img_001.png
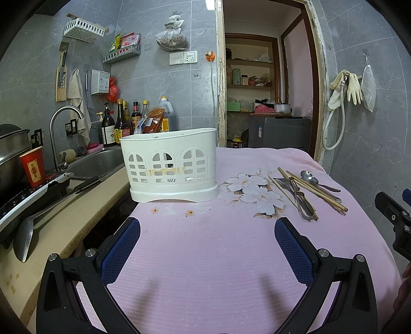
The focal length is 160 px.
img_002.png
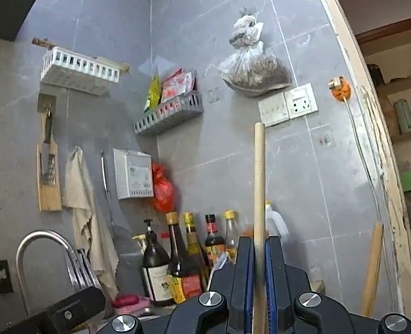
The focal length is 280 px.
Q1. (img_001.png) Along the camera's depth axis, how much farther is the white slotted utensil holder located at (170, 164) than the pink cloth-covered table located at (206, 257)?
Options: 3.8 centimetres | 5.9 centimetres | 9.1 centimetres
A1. 9.1 centimetres

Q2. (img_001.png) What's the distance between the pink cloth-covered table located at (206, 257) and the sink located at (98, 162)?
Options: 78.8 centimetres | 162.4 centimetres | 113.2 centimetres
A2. 78.8 centimetres

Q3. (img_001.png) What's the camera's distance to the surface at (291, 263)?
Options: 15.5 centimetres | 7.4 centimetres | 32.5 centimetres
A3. 7.4 centimetres

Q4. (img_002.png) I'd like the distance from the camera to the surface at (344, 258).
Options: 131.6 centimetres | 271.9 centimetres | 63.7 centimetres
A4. 63.7 centimetres

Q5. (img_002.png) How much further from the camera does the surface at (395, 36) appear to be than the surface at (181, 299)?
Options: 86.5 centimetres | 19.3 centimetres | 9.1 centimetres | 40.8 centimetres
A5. 86.5 centimetres

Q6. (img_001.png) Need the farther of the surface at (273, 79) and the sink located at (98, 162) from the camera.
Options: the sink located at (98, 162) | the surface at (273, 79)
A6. the surface at (273, 79)

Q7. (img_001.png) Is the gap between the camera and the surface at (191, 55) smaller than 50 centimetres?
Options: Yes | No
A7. No

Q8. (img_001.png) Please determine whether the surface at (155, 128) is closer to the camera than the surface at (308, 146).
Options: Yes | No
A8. Yes

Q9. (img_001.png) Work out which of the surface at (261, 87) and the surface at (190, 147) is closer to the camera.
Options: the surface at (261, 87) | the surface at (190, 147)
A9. the surface at (190, 147)

